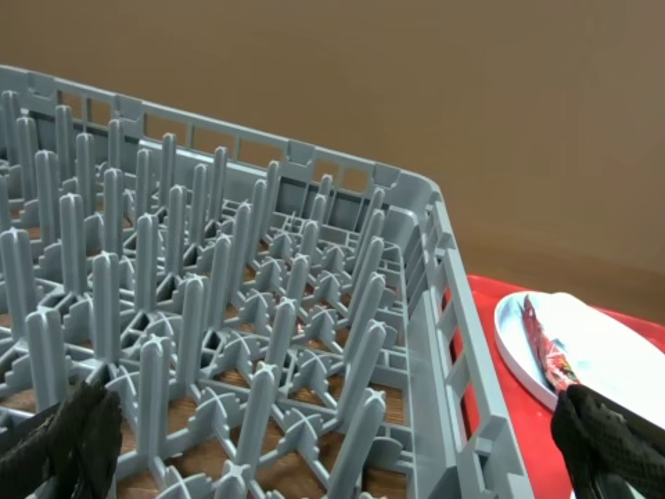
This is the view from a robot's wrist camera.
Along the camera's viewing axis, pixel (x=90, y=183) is 40.8 centimetres out.
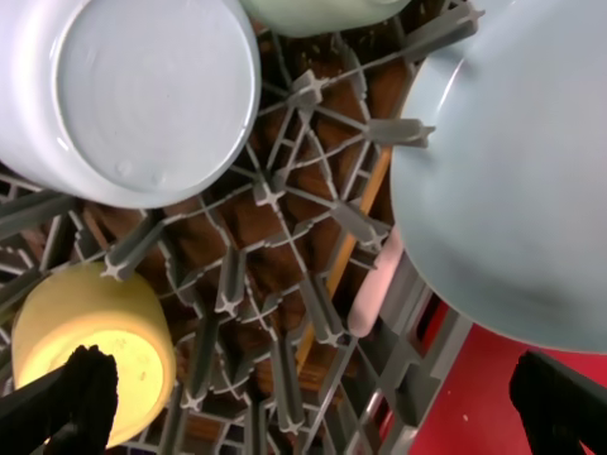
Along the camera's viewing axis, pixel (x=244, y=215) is 27.0 centimetres out.
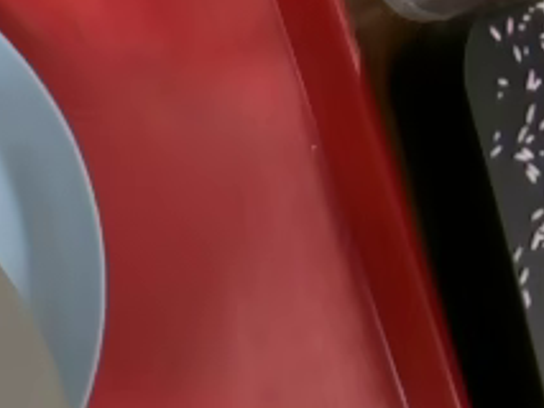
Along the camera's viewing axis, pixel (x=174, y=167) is 26.1 centimetres out.
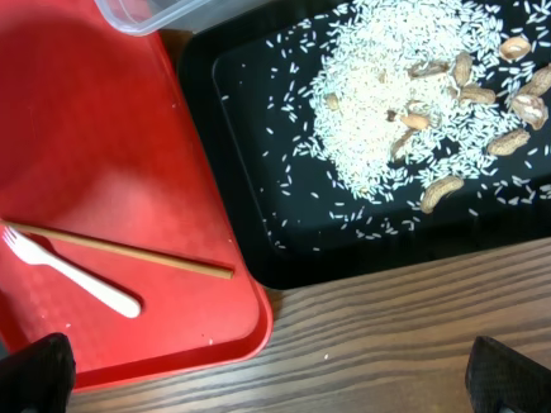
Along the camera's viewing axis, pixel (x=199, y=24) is 25.6 centimetres out.
